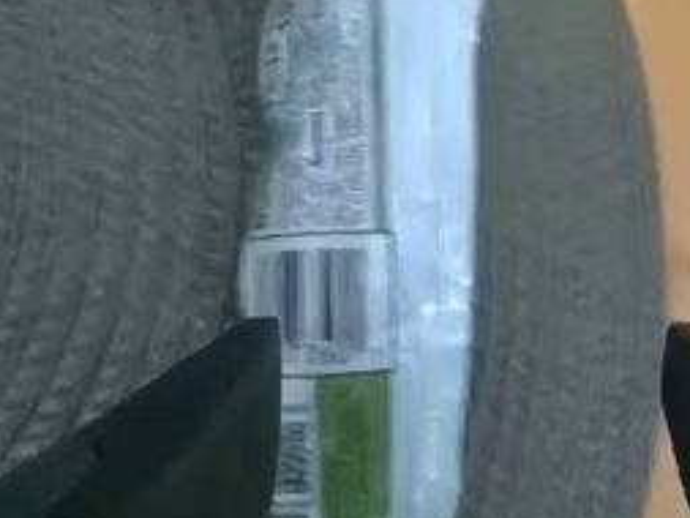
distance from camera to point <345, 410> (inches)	5
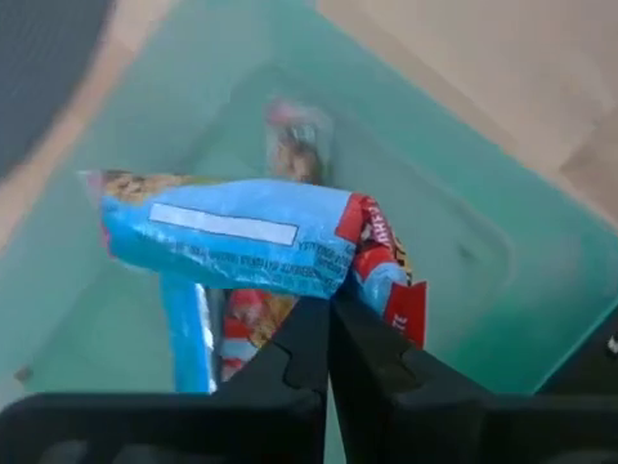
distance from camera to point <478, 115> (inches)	8
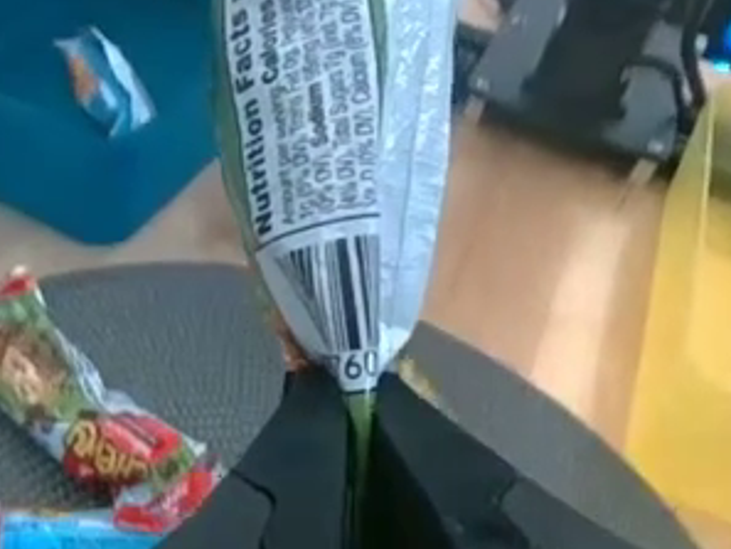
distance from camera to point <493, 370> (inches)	14
